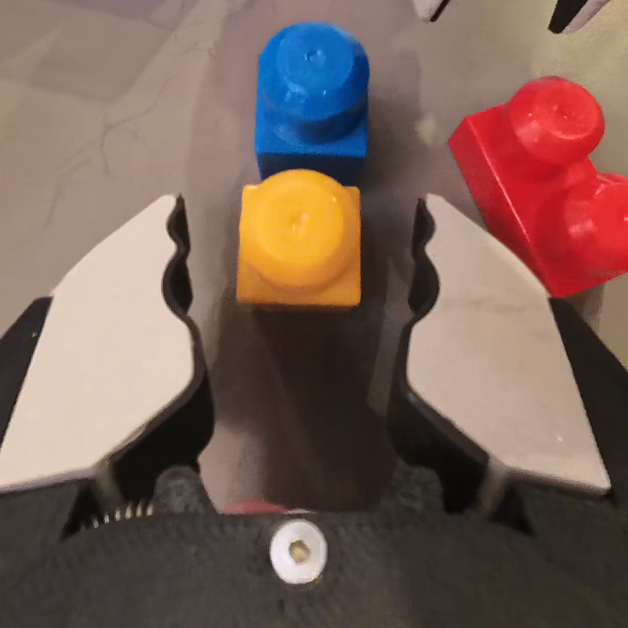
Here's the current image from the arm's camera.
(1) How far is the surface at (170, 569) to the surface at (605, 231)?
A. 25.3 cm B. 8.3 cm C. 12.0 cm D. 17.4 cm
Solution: C. 12.0 cm
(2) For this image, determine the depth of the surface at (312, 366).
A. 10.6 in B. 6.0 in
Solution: B. 6.0 in
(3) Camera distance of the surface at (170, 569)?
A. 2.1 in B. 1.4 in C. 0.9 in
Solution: A. 2.1 in
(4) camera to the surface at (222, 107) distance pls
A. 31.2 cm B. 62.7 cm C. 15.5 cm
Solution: C. 15.5 cm
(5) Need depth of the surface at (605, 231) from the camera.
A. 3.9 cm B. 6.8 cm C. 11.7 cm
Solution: C. 11.7 cm
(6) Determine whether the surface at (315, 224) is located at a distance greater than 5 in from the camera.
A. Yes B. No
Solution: B. No
